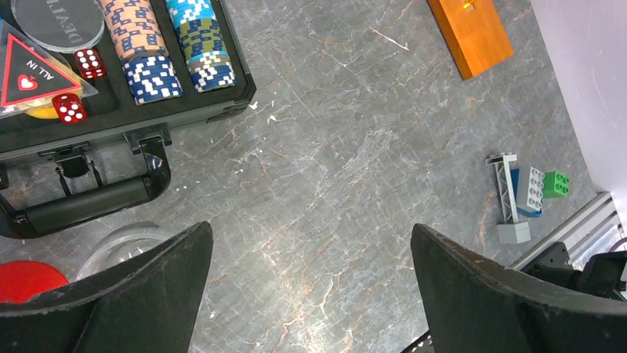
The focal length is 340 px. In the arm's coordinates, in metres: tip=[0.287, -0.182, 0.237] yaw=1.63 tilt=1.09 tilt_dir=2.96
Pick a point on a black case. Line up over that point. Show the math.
Black case: at (22, 139)
Going straight down, the gripper lands at: (226, 237)
Offset right in the image: about -0.161 m
Offset up in the image: about 0.073 m
Image right, in the arm's axes = (cos(yaw), sin(yaw)) = (cos(1.63), sin(1.63)) = (-0.059, 0.998)
Image up, in the arm's axes = (-sin(yaw), cos(yaw)) = (-0.998, -0.059)
Move = offset right * image right + offset up * image up = -0.161 * (-0.059, 0.998) + 0.073 * (-0.998, -0.059) = (-0.063, -0.165) m
New position = tip + move = (0.287, -0.182) + (-0.063, -0.165) = (0.224, -0.347) m
Distance to move = sqrt((-0.063)^2 + (-0.165)^2) = 0.177 m
Lined up already (within 0.02 m)? 0.177 >= 0.02, so no
